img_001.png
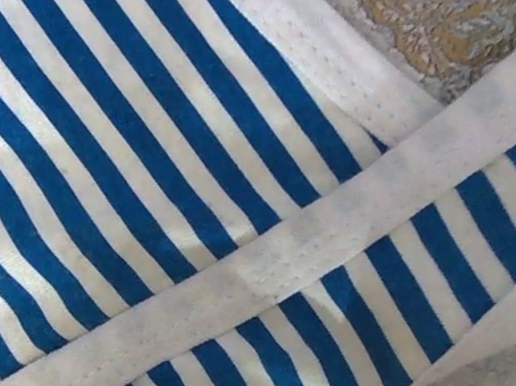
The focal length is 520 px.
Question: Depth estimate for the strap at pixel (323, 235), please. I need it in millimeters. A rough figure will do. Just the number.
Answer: 99

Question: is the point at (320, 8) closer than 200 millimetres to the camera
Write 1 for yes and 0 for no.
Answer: 1

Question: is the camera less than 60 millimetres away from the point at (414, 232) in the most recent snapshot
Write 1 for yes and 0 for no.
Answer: 0

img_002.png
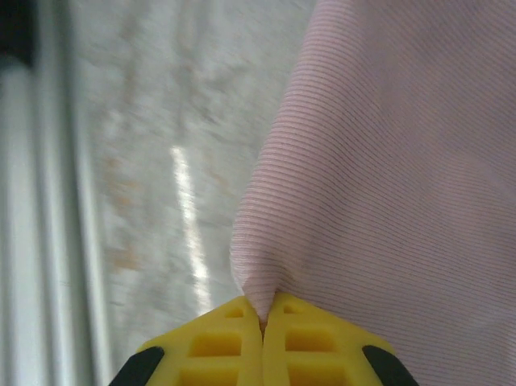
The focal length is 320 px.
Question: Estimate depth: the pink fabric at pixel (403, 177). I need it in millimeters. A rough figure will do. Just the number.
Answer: 123

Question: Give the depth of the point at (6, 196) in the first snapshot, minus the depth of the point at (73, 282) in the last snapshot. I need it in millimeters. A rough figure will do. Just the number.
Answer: -90

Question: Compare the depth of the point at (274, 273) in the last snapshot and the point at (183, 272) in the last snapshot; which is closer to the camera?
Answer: point at (274, 273) in the last snapshot

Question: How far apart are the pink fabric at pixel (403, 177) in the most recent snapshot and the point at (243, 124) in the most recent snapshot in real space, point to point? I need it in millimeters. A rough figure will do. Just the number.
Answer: 94

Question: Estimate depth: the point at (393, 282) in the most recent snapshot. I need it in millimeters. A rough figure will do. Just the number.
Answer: 113

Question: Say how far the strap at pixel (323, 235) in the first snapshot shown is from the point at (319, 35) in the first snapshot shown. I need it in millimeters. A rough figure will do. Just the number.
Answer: 37

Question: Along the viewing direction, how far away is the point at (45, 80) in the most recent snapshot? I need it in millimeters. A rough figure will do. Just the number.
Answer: 216

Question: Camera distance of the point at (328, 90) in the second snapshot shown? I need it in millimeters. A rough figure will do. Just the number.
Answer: 95

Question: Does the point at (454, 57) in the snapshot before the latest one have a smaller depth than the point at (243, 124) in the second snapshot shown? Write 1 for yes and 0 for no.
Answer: 1

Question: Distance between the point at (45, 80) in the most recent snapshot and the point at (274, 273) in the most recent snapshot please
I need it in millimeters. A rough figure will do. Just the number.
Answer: 223

